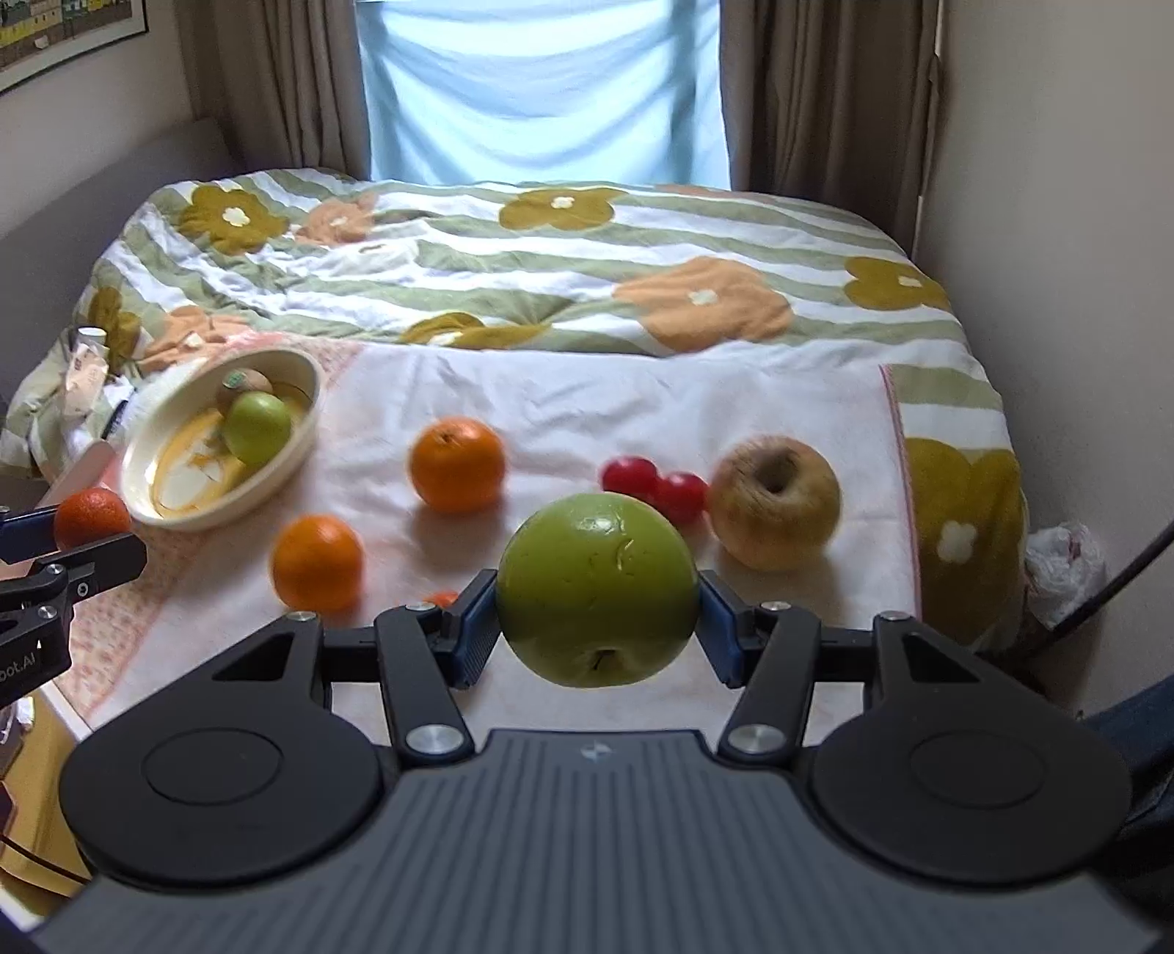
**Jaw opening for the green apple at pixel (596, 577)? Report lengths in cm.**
4.6 centimetres.

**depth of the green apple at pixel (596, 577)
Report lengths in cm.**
11.2 centimetres.

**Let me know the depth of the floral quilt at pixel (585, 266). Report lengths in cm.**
93.0 centimetres.

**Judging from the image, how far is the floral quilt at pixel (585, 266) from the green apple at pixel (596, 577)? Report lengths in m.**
0.892 metres.

